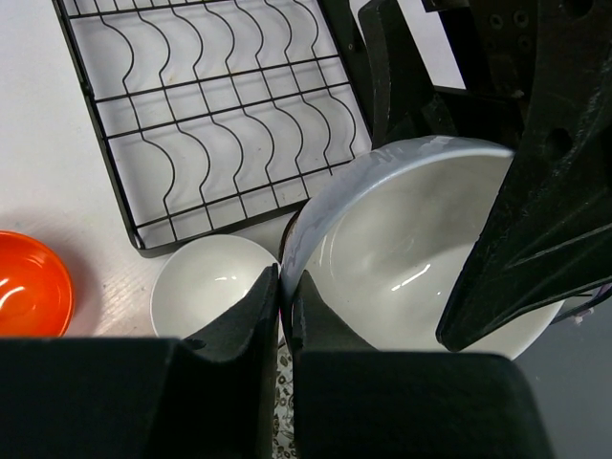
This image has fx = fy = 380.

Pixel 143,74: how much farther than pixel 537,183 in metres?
0.273
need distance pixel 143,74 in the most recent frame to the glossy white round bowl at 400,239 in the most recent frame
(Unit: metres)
0.335
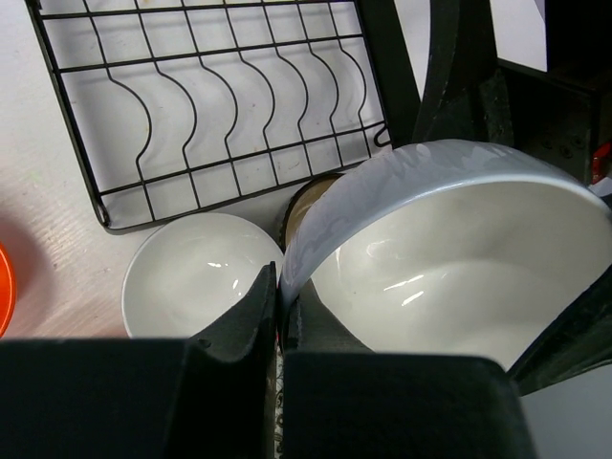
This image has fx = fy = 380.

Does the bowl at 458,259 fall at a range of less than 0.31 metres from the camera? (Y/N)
Y.
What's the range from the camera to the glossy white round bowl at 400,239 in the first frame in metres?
0.173
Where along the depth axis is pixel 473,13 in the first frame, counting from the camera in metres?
0.129
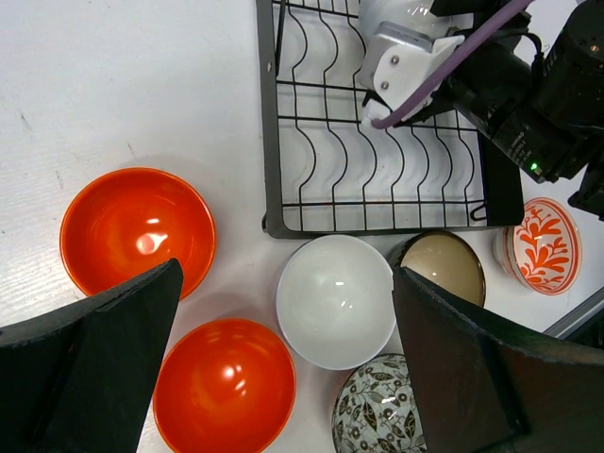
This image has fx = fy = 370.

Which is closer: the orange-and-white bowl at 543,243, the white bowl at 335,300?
white bowl
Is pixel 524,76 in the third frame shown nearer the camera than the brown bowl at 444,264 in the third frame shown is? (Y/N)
Y.
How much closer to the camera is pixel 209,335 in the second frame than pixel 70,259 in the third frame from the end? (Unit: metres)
0.264
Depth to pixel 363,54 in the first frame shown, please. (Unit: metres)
0.412
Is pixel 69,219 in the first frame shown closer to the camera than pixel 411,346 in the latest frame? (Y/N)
N.
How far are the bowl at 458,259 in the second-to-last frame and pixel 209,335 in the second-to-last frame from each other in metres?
0.118
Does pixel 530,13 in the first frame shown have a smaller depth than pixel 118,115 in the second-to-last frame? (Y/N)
Y.
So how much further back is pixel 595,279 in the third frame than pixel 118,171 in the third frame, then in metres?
0.257
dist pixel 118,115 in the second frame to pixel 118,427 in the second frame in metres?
0.304
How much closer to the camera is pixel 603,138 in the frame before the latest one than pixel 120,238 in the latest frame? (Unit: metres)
0.162
